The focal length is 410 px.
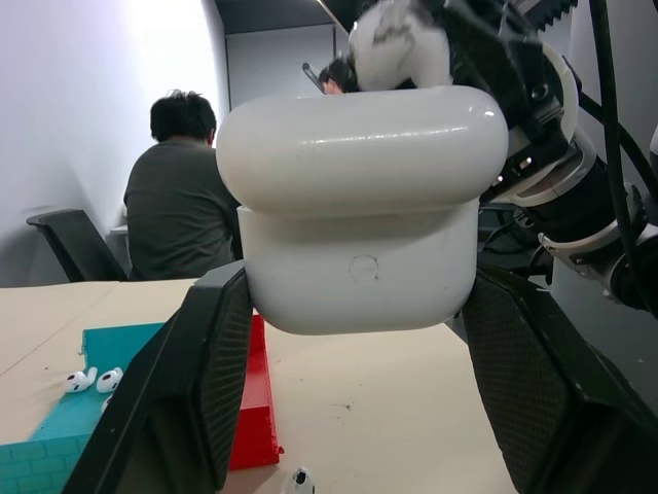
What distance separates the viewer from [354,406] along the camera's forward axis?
290mm

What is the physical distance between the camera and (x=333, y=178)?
0.229ft

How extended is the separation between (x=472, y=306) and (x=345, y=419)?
0.695 ft

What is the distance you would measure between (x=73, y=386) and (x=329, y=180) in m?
0.324

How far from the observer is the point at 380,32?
0.349ft

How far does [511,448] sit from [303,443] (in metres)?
0.206

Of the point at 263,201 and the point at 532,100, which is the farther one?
the point at 532,100

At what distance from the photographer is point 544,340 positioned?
64 millimetres

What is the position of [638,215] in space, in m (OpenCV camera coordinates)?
(0.179, -0.018, 0.223)

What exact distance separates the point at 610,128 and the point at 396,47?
0.436 feet

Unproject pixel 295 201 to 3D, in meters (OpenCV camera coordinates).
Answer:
(-0.005, -0.008, 0.073)

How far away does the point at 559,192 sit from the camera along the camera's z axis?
22.1 centimetres

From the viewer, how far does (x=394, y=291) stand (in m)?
0.084

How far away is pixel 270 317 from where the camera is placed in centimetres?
9.0

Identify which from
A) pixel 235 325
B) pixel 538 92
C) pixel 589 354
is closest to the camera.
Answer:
pixel 589 354

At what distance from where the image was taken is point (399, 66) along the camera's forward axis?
10.8cm

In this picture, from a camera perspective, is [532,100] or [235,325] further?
[532,100]

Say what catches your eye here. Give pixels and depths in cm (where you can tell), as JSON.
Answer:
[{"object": "person", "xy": [179, 207]}, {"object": "white case", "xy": [360, 257], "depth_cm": 8.2}]
